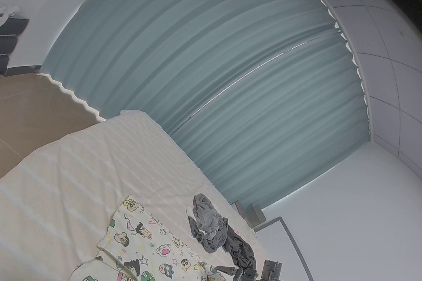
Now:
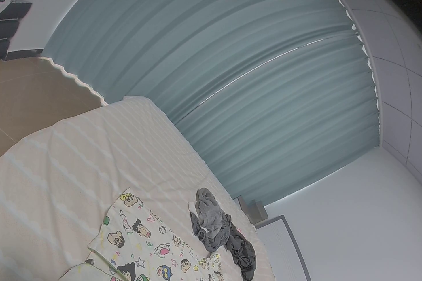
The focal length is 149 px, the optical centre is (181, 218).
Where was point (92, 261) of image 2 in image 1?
[101, 258]
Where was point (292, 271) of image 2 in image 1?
[293, 271]
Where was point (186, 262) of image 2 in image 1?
[186, 261]
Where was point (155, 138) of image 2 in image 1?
[152, 149]
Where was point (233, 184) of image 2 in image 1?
[230, 190]
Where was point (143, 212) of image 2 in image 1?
[144, 216]
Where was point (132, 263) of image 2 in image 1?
[137, 260]
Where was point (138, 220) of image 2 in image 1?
[140, 223]
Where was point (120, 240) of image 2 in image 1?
[125, 240]
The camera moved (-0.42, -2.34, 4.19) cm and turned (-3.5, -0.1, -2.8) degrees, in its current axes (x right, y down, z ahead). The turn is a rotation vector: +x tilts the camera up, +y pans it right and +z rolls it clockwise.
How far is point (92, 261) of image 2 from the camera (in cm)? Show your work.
In image 1: (101, 258)
Lens distortion: too large to triangulate
Depth by eye ≈ 25.5 cm
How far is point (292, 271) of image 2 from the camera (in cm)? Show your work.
In image 1: (293, 271)
Lens distortion: too large to triangulate
Depth by eye ≈ 131.4 cm
